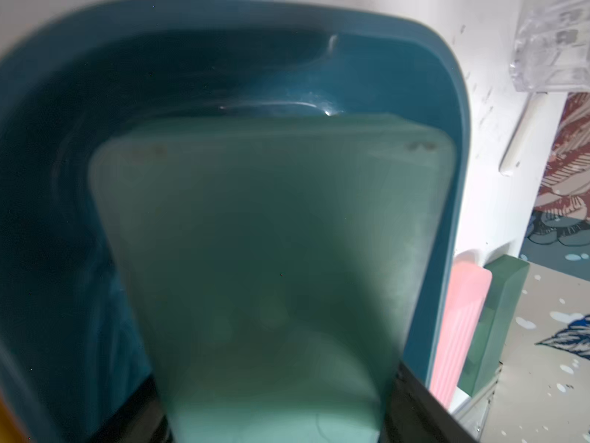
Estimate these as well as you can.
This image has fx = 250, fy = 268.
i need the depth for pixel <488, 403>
Maybe 0.569 m.

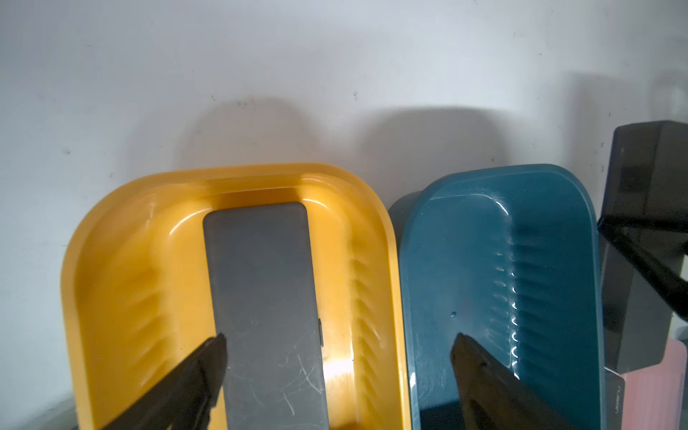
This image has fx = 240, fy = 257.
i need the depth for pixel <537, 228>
Maybe 0.211 m.

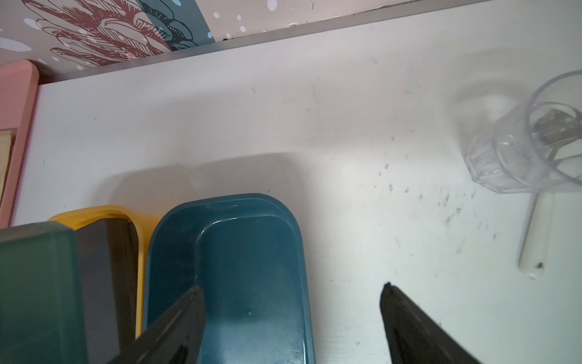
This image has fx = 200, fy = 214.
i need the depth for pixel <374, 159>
Maybe 0.253 m.

